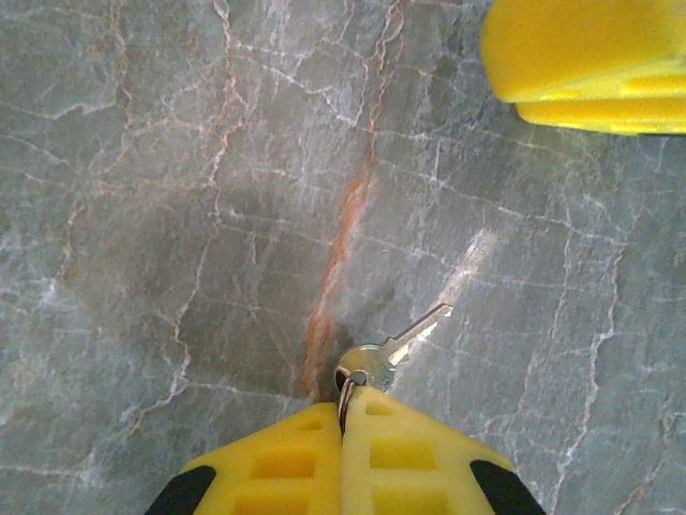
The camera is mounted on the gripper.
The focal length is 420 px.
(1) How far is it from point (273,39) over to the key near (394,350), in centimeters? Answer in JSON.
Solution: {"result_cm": 7.7}
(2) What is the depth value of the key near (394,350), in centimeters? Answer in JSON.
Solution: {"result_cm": 10.2}
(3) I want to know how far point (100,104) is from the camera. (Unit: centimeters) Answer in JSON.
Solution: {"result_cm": 8.6}
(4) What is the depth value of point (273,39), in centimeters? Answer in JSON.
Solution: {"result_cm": 9.4}
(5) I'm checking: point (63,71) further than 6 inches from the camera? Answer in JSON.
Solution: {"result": false}
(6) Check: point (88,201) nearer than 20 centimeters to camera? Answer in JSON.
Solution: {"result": true}
